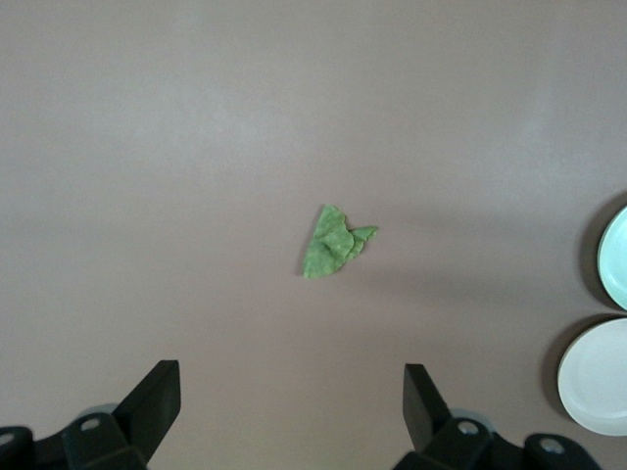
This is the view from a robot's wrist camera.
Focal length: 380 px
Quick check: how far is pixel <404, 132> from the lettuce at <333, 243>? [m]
0.193 metres

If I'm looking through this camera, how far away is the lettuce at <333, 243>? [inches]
22.2 inches

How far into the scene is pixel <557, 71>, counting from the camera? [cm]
53.3 centimetres

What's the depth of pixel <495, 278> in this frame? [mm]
587 millimetres

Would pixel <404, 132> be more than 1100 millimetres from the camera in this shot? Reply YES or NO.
NO

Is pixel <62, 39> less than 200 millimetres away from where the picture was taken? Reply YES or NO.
NO

